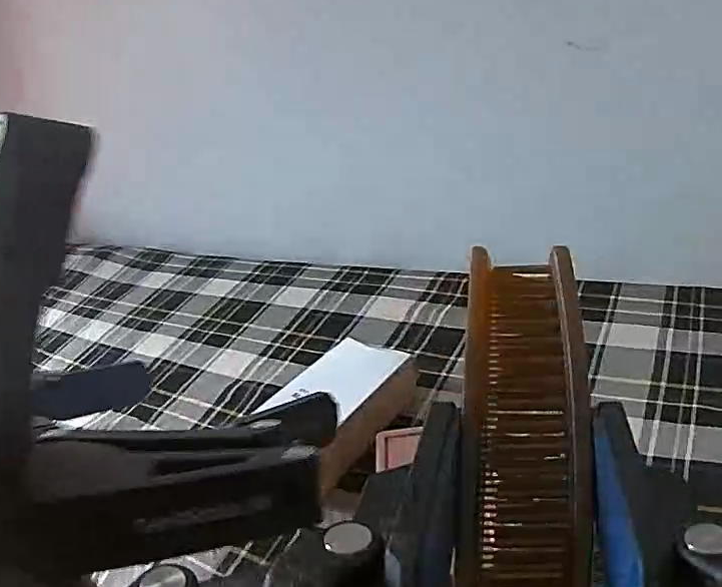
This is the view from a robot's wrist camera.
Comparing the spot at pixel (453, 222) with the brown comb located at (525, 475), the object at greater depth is the spot at pixel (453, 222).
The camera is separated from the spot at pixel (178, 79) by 425 mm.
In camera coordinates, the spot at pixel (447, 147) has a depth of 348 mm.
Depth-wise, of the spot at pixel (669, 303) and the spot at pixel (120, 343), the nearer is the spot at pixel (669, 303).
